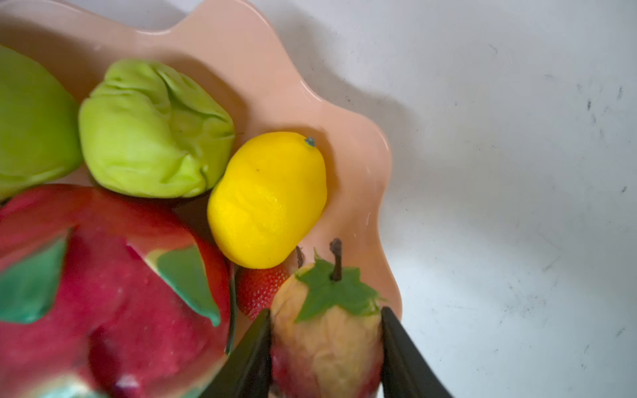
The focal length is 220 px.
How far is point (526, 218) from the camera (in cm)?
21.5
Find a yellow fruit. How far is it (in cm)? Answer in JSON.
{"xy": [269, 199], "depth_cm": 11.5}
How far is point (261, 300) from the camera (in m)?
0.14
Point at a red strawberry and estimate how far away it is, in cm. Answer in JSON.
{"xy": [262, 286], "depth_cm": 14.2}
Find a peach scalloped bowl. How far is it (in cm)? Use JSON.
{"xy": [241, 52], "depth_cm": 12.7}
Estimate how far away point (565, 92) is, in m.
0.21
